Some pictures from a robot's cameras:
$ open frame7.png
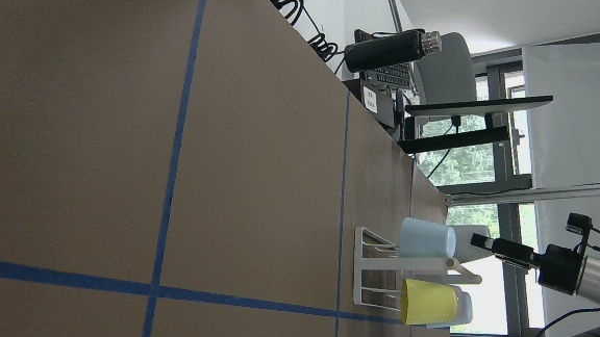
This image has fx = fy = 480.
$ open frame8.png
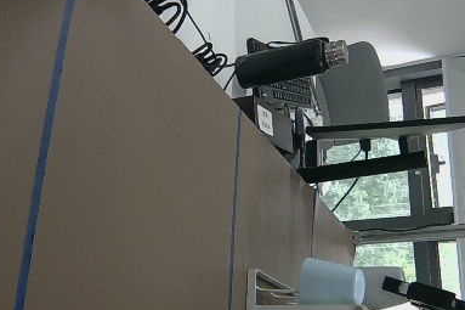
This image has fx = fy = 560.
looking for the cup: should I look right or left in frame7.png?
right
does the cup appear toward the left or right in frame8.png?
right
